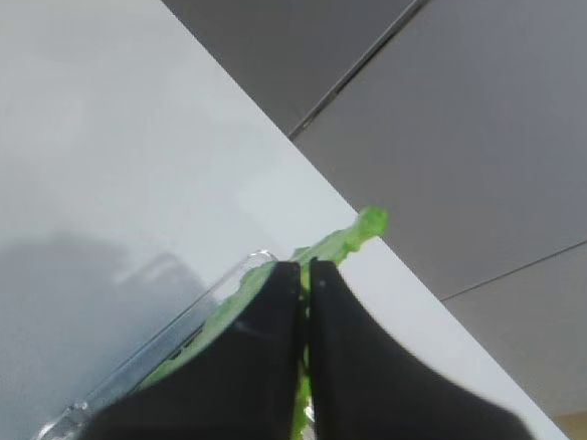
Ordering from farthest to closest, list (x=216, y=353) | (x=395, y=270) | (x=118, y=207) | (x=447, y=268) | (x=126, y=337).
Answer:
1. (x=447, y=268)
2. (x=395, y=270)
3. (x=118, y=207)
4. (x=126, y=337)
5. (x=216, y=353)

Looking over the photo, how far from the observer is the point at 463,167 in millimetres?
674

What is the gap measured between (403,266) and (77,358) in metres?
0.258

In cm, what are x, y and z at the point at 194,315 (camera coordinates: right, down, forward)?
(-5.9, 5.7, 30.0)

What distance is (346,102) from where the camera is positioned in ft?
2.299

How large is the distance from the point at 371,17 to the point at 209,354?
1.990 feet

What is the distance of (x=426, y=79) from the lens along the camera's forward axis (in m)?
0.620

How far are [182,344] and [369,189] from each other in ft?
1.772

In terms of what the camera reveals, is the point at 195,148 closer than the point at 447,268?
Yes

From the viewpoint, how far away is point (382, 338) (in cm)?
8.2

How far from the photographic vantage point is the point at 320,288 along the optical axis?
10.1 cm

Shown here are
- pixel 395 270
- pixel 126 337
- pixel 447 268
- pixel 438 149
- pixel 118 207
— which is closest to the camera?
pixel 126 337

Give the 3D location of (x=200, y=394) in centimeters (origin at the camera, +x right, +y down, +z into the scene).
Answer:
(-1.1, 2.2, 6.3)

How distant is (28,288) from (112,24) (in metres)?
0.205

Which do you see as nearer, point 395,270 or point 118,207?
point 118,207

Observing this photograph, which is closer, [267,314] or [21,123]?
[267,314]

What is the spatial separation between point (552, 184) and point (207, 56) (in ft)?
1.560

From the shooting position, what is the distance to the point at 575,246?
0.684 meters

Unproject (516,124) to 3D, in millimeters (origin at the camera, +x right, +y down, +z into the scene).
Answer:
(276, -119, 601)

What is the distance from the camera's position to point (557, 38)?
0.522 metres

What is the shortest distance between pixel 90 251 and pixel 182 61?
174mm

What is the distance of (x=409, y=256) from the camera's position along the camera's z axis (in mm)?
839

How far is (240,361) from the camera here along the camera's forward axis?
2.89 inches
